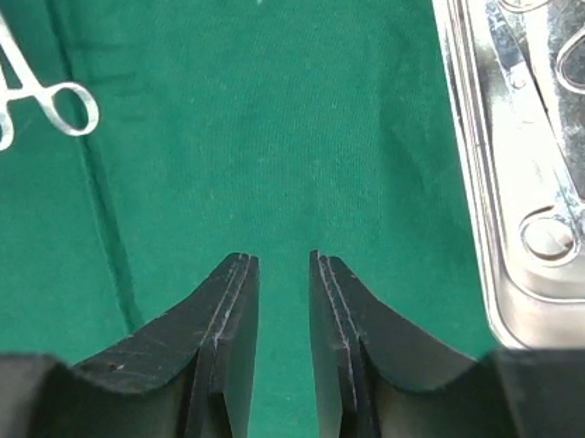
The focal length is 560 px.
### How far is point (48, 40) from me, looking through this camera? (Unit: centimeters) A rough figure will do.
31 cm

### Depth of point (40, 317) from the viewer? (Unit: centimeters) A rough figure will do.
41 cm

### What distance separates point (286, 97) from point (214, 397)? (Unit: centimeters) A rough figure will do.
21 cm

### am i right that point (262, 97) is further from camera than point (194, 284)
Nope

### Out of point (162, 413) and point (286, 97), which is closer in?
Point (162, 413)

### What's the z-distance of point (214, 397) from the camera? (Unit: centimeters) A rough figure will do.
8 cm

